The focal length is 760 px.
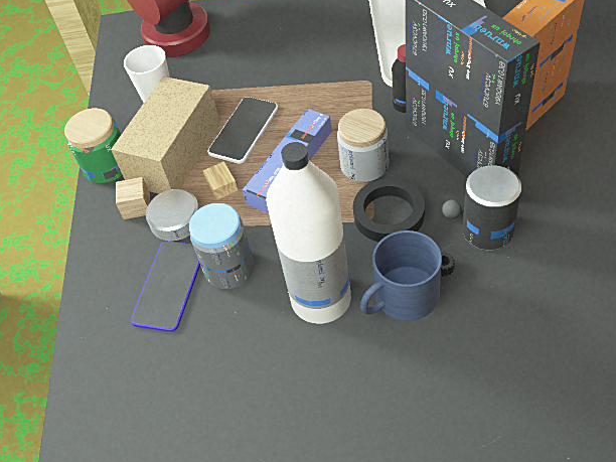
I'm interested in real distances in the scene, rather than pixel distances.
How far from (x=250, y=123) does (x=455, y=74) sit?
0.397 m

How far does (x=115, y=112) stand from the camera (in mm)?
1396

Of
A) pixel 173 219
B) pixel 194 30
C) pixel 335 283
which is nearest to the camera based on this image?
pixel 335 283

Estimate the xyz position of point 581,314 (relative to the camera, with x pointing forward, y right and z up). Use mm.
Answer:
(1043, 370, -113)

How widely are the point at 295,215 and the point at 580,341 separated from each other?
1.410 feet

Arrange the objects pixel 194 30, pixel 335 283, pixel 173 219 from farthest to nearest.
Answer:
pixel 194 30 > pixel 173 219 > pixel 335 283

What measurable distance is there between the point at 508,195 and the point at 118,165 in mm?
638

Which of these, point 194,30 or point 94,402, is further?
point 194,30

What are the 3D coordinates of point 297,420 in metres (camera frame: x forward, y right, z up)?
(0.995, -0.014, -0.248)

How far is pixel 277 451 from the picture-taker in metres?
0.972

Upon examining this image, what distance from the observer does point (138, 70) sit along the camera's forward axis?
1347 mm

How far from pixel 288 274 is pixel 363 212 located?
207 millimetres

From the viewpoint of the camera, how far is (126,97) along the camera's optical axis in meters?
1.417

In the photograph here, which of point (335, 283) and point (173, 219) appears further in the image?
point (173, 219)

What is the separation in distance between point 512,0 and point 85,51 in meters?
1.591

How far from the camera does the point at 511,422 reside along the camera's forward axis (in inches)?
37.93

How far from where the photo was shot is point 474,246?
1.123 m

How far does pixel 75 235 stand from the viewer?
1228mm

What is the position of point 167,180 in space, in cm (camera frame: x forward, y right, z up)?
(121.6, -22.6, 8.1)

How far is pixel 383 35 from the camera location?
143.3 centimetres

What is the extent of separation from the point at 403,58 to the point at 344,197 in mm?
244

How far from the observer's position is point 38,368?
7.013ft
